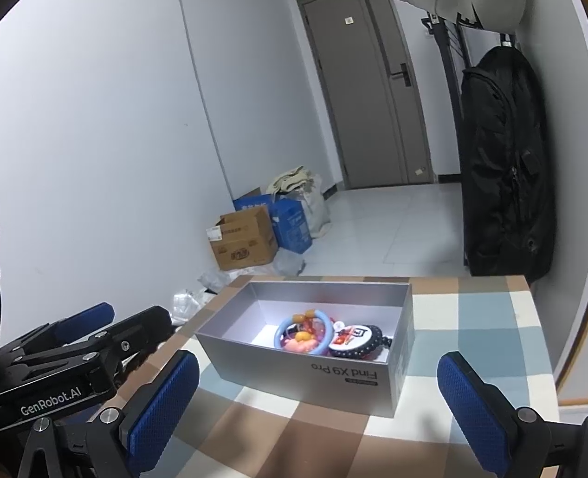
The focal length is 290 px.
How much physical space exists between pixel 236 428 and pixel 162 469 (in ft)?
0.263

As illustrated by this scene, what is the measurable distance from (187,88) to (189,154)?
1.155 ft

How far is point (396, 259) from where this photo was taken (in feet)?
4.036

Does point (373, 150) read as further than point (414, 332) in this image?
Yes

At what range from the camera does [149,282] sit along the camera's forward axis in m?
1.047

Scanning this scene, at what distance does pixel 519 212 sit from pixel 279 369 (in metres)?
0.407

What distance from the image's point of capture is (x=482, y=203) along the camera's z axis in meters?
0.395

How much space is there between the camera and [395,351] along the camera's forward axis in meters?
0.169

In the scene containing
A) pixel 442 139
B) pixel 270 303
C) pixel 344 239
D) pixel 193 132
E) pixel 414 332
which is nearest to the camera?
pixel 414 332

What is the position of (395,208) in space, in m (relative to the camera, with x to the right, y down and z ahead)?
(0.687, -0.216, 1.864)

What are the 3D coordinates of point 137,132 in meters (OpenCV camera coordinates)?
(-0.650, -0.452, 1.003)

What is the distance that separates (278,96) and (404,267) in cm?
149.4

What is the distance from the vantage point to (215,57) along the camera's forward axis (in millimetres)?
1352

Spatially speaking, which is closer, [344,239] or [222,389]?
[222,389]

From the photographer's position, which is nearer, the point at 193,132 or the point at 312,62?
the point at 193,132

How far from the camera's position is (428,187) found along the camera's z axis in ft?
6.989

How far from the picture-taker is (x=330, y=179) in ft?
8.509

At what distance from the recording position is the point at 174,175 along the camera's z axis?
1.172m

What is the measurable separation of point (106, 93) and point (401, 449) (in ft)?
4.301

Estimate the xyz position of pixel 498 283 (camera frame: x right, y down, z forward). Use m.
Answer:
(0.237, 0.046, 0.269)

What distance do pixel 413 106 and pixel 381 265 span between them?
5.207ft

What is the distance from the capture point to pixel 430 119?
2.016 metres

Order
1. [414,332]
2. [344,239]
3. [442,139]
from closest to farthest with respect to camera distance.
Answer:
[414,332]
[344,239]
[442,139]
